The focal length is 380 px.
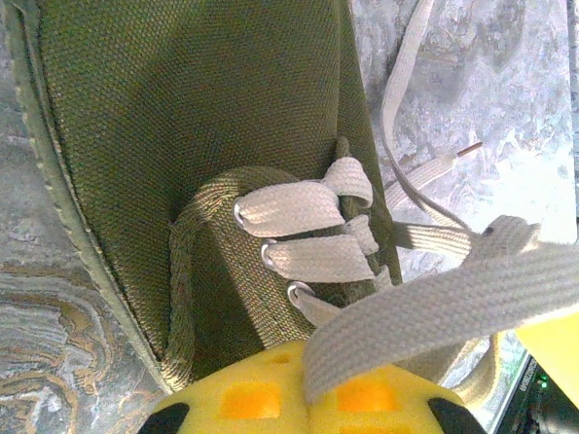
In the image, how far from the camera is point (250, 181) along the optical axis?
9.3cm

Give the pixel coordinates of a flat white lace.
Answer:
[439,307]

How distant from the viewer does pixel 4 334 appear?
0.096 metres

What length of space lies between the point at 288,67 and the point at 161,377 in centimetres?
9.7

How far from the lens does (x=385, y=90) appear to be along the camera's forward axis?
196mm

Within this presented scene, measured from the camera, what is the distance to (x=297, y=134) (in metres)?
0.113

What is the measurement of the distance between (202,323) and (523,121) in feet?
1.152

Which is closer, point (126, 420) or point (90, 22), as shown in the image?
point (90, 22)

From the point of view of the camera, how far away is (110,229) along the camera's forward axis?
0.092 meters

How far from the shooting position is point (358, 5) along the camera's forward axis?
177 mm

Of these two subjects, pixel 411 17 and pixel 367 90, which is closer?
pixel 367 90

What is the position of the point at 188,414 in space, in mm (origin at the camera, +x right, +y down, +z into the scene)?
(-16, 31, 61)

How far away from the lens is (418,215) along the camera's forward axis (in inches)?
8.86

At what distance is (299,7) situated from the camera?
10.9cm

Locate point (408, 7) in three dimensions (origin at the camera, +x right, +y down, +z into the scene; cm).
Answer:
(6.5, -11.4, 20.4)

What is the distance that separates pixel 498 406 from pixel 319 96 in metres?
0.367

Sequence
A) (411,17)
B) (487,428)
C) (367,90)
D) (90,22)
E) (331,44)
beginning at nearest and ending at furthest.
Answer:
(90,22) → (331,44) → (367,90) → (411,17) → (487,428)
